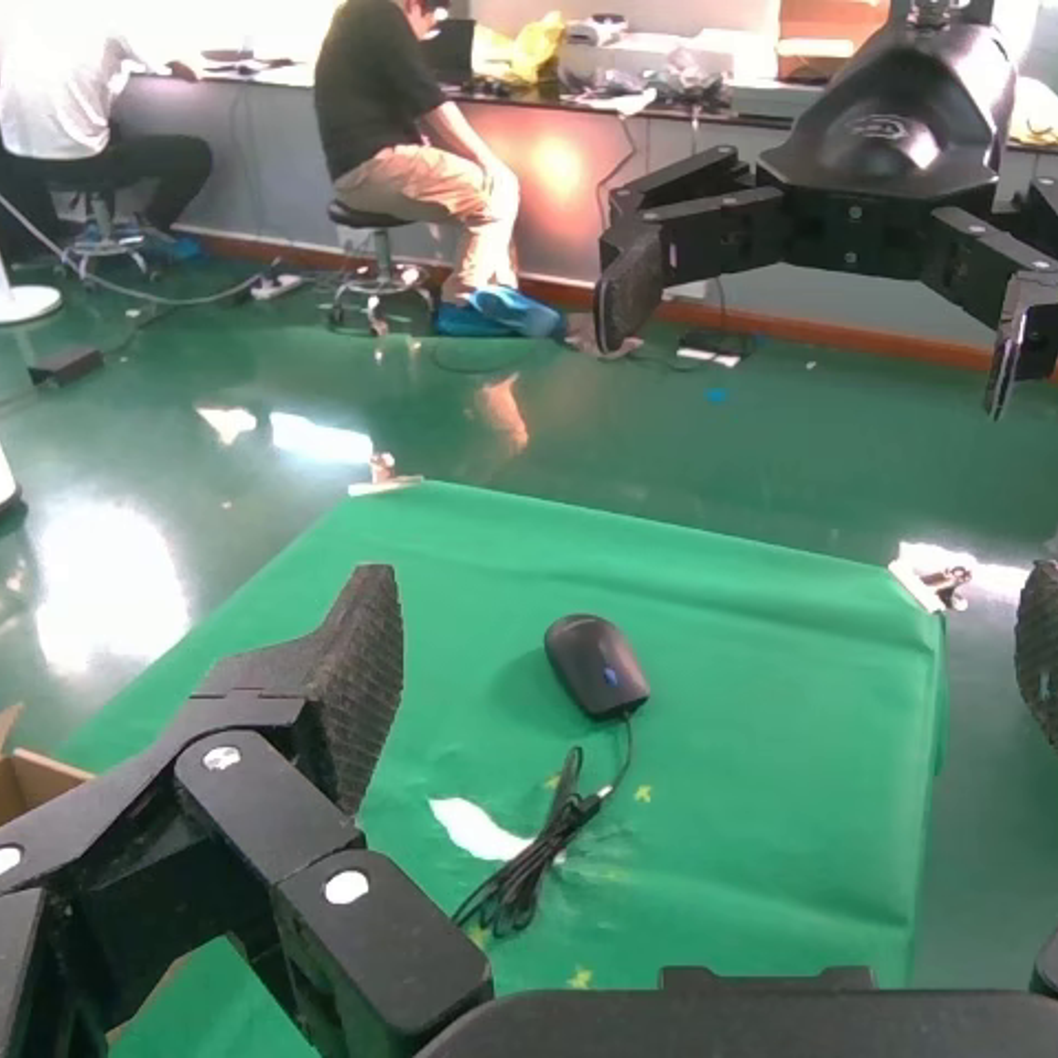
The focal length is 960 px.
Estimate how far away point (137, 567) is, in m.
2.13
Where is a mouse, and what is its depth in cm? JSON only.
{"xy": [598, 660], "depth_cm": 72.6}
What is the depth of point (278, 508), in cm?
236.9
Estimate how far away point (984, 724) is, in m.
1.83
